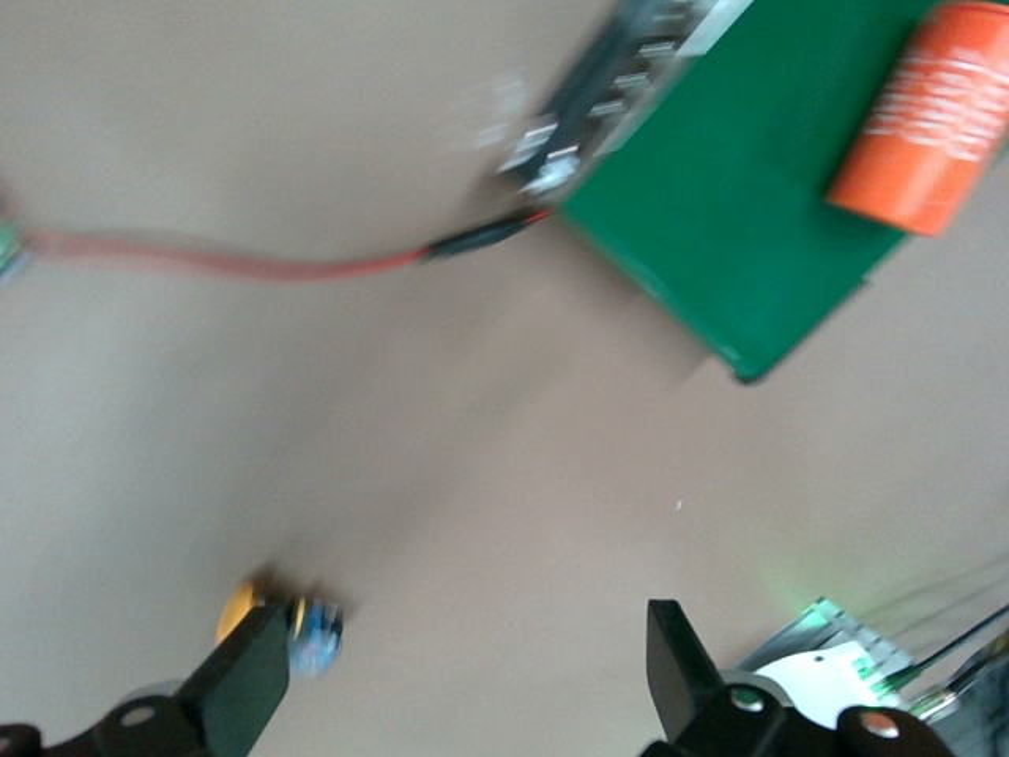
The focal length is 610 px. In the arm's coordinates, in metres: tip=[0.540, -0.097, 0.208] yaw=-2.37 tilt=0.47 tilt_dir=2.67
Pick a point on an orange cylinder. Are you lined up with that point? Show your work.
Orange cylinder: at (934, 130)
Going straight down, the gripper lands at: (428, 308)
Offset right in the picture ≈ 0.214 m
Offset up in the picture ≈ 0.098 m
Picture right, in the arm's axes = (cos(yaw), sin(yaw)) = (cos(-2.37), sin(-2.37)) = (-0.717, -0.697)
Picture up, in the arm's axes = (-sin(yaw), cos(yaw)) = (0.697, -0.717)
Move = offset right * picture right + offset up * picture up = 0.214 * (-0.717, -0.697) + 0.098 * (0.697, -0.717) = (-0.085, -0.219) m
New position = tip + move = (0.540, -0.097) + (-0.085, -0.219) = (0.455, -0.316) m
Length of the move = sqrt((-0.085)^2 + (-0.219)^2) = 0.235 m
Lined up (within 0.02 m)? 0.235 >= 0.02, so no
